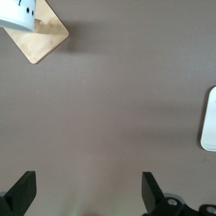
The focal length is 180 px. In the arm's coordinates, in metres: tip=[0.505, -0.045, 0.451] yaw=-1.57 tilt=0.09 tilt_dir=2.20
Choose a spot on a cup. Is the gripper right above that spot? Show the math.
Cup: pixel (9, 13)
Going straight down, the gripper lands at: (107, 112)
Offset right in the picture ≈ -0.152 m
Offset up in the picture ≈ 0.216 m
Picture right, in the arm's axes = (cos(yaw), sin(yaw)) = (cos(-1.57), sin(-1.57)) = (0.001, -1.000)
Picture up, in the arm's axes = (-sin(yaw), cos(yaw)) = (1.000, 0.001)
Move = offset right * picture right + offset up * picture up = -0.152 * (0.001, -1.000) + 0.216 * (1.000, 0.001) = (0.216, 0.152) m
Goal = tip + move = (0.505, -0.045) + (0.216, 0.152) = (0.721, 0.107) m
Length of the move = sqrt(0.216^2 + 0.152^2) = 0.264 m
Lined up (within 0.02 m)? 0.264 >= 0.02, so no
